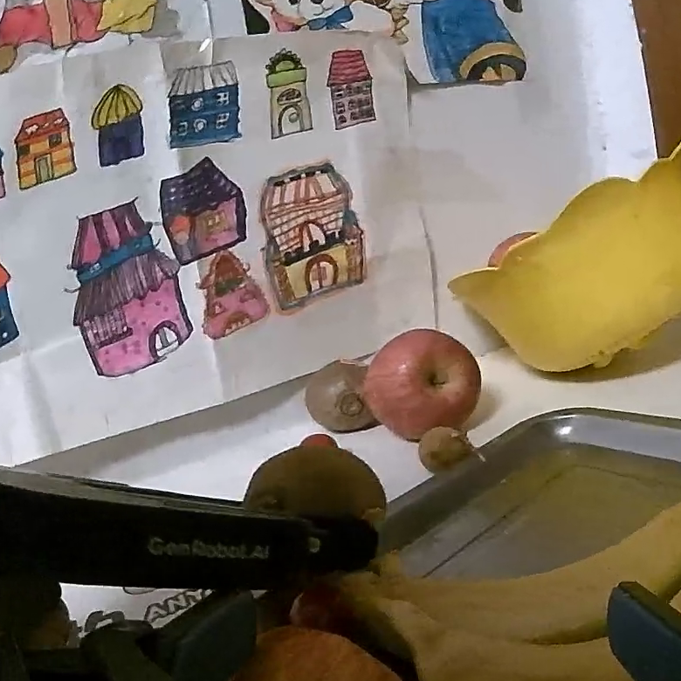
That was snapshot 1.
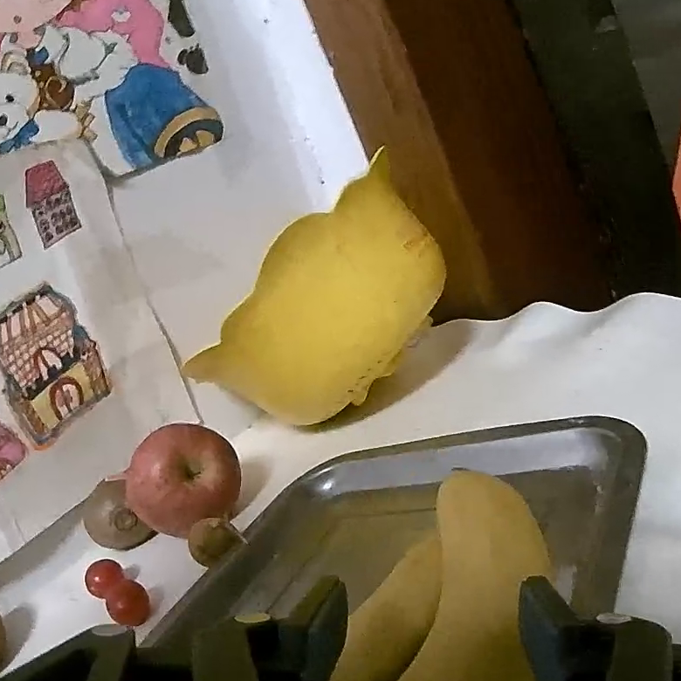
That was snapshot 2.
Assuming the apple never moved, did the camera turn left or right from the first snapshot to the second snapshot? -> right
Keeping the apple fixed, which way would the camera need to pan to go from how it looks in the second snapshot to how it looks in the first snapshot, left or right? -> left
